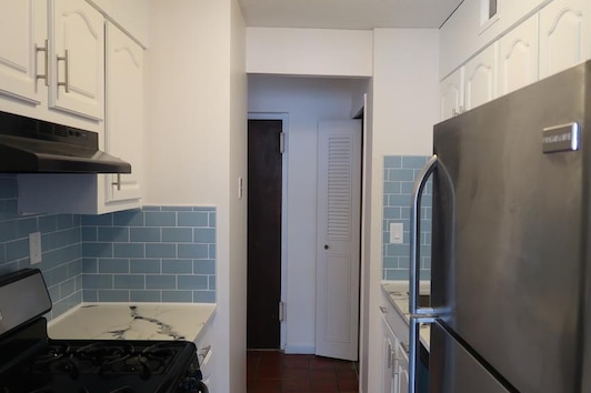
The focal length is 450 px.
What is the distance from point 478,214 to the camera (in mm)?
930

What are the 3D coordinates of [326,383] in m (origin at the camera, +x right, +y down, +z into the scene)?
(0.23, 1.42, 3.35)

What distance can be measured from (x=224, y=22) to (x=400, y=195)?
52.7 inches

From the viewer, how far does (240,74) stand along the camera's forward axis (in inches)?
97.1

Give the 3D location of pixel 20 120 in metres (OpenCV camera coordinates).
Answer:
(-0.72, -0.20, 1.20)

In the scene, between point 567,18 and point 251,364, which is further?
point 251,364

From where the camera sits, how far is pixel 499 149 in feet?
2.77

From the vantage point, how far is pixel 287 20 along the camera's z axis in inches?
101

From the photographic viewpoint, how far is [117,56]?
1810 millimetres

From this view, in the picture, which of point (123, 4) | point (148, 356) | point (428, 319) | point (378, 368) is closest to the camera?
point (428, 319)

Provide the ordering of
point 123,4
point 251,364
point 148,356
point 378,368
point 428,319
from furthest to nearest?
point 251,364, point 378,368, point 123,4, point 148,356, point 428,319

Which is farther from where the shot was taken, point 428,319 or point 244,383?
point 244,383

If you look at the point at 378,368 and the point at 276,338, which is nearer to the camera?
the point at 378,368

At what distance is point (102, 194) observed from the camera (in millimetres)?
1650

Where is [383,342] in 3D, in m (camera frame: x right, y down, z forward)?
(0.52, 0.86, 2.60)

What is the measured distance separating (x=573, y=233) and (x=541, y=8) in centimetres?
117

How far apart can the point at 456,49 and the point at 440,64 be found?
26cm

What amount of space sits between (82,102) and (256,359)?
9.37ft

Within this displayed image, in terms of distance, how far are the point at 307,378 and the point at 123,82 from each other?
2.58 m

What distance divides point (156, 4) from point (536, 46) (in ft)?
5.35

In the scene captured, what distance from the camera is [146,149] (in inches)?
84.3

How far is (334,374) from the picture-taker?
11.5 ft

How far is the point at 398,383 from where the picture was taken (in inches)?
86.3
